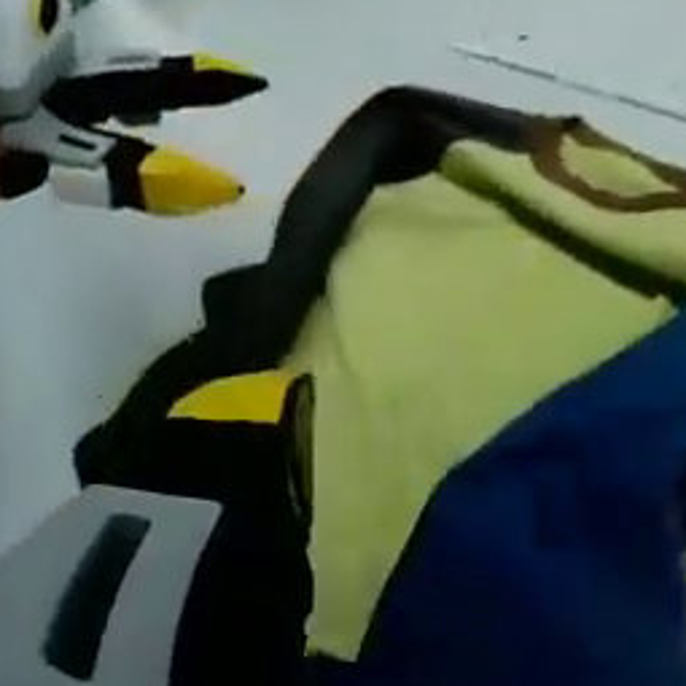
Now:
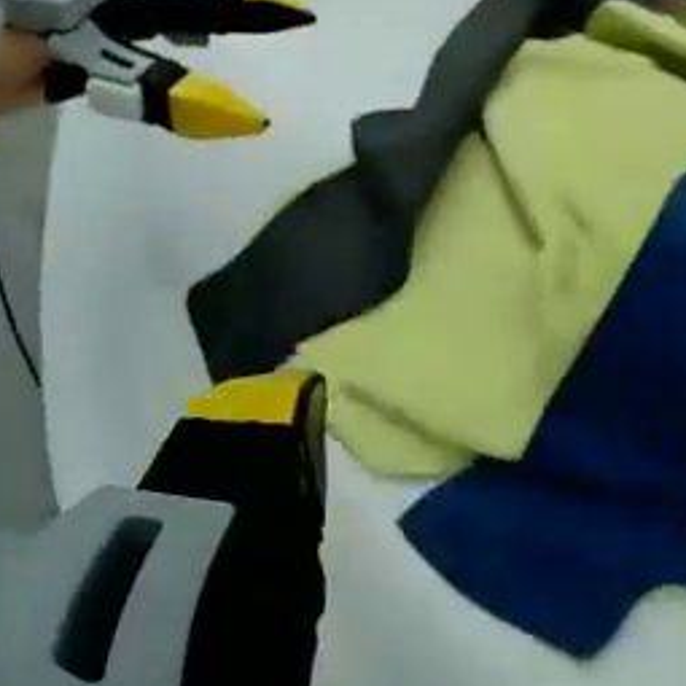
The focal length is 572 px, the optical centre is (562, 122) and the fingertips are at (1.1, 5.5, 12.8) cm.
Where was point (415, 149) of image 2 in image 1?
[260, 318]
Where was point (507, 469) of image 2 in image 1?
[347, 666]
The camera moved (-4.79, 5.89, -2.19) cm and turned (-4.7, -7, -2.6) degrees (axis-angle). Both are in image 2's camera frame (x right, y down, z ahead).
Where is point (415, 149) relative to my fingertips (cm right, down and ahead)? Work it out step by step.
Same point in image 1: (260, 318)
Lens distortion: too large to triangulate
Depth ≈ 28.6 cm
Right of the camera ≈ -7.5 cm
Down from the camera ≈ 1.4 cm
Offset = (right, down, depth) - fingertips = (-7.5, 1.4, 28.6) - (1.1, 5.5, 12.8) = (-8.6, -4.1, 15.8) cm
Between the fingers? no
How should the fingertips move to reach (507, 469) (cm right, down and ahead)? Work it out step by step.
Same point in image 1: (347, 666)
Lens distortion: too large to triangulate
Depth ≈ 16.7 cm
Right of the camera ≈ -1.9 cm
Down from the camera ≈ 11.7 cm
Offset = (right, down, depth) - fingertips = (-1.9, 11.7, 16.7) - (1.1, 5.5, 12.8) = (-3.0, 6.2, 3.9) cm
Between the fingers? no
